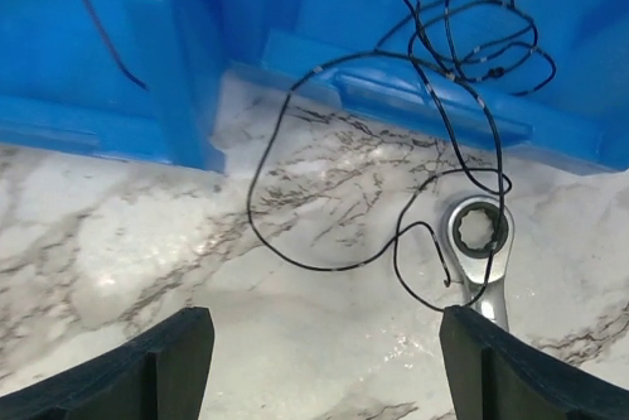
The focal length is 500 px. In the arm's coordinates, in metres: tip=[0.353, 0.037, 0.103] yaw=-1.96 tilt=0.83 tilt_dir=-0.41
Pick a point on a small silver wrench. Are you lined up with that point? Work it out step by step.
Small silver wrench: pixel (473, 260)
Going straight down, the gripper lands at: (329, 286)
Offset right in the picture ≈ 0.067 m
Offset up in the picture ≈ 0.013 m
Picture right, in the arm's axes = (cos(yaw), sin(yaw)) = (cos(-1.96), sin(-1.96)) = (-0.379, -0.925)
Picture up, in the arm's axes = (-sin(yaw), cos(yaw)) = (0.925, -0.379)
Move = offset right · picture right + offset up · picture up = 0.067 · (-0.379, -0.925) + 0.013 · (0.925, -0.379) = (-0.013, -0.067) m
New position = tip + move = (0.353, 0.037) + (-0.013, -0.067) = (0.340, -0.030) m
Distance to move = √((-0.013)² + (-0.067)²) = 0.068 m
Lined up (within 0.02 m)? 0.068 ≥ 0.02, so no
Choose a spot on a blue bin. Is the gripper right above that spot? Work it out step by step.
Blue bin: pixel (30, 77)
Going straight down, the gripper lands at: (329, 286)
Offset right in the picture ≈ -0.134 m
Offset up in the picture ≈ 0.097 m
Picture right, in the arm's axes = (cos(yaw), sin(yaw)) = (cos(-1.96), sin(-1.96)) = (-0.379, -0.925)
Picture up, in the arm's axes = (-sin(yaw), cos(yaw)) = (0.925, -0.379)
Move = offset right · picture right + offset up · picture up = -0.134 · (-0.379, -0.925) + 0.097 · (0.925, -0.379) = (0.141, 0.087) m
New position = tip + move = (0.353, 0.037) + (0.141, 0.087) = (0.494, 0.124) m
Distance to move = √(0.141² + 0.087²) = 0.166 m
Lined up (within 0.02 m)? 0.166 ≥ 0.02, so no
